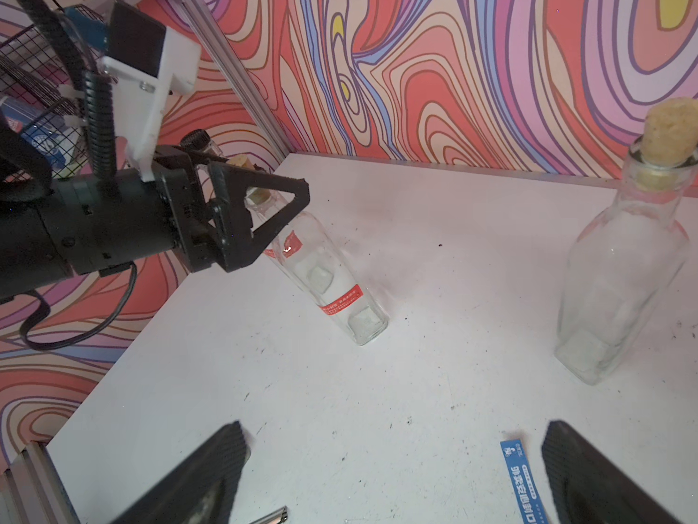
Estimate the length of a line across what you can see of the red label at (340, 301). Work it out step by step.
Physical size ≈ 5.0 cm
Edge pixels: (324, 312), (361, 289)
Size in the image = √((361 - 324)² + (312 - 289)²) = 44 px
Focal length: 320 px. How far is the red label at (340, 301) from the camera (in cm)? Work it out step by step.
Distance from the camera = focal length × physical size / size in the image = 320 × 5.0 / 44 = 36.4 cm
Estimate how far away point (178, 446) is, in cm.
45.4
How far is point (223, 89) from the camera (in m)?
0.700
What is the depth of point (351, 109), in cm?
65.0
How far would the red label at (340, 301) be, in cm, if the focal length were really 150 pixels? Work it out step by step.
Distance from the camera = focal length × physical size / size in the image = 150 × 5.0 / 44 = 17.0 cm
